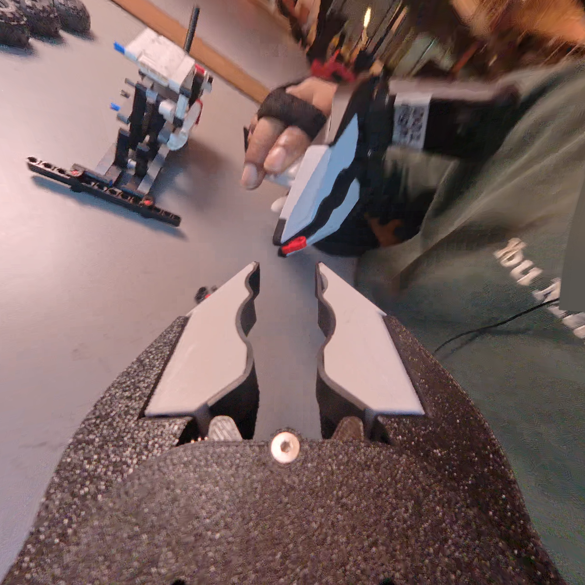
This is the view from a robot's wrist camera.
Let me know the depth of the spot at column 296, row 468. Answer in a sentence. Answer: The camera is separated from the spot at column 296, row 468 by 5.1 centimetres.
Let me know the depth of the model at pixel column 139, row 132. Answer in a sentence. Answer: The camera is separated from the model at pixel column 139, row 132 by 22.7 centimetres.
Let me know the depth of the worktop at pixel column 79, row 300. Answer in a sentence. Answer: The camera is separated from the worktop at pixel column 79, row 300 by 15.2 centimetres.
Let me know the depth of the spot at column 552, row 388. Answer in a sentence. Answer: The camera is separated from the spot at column 552, row 388 by 16.6 centimetres.
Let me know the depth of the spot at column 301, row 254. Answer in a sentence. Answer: The camera is separated from the spot at column 301, row 254 by 31.2 centimetres.
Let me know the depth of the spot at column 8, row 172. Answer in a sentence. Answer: The camera is separated from the spot at column 8, row 172 by 17.2 centimetres.
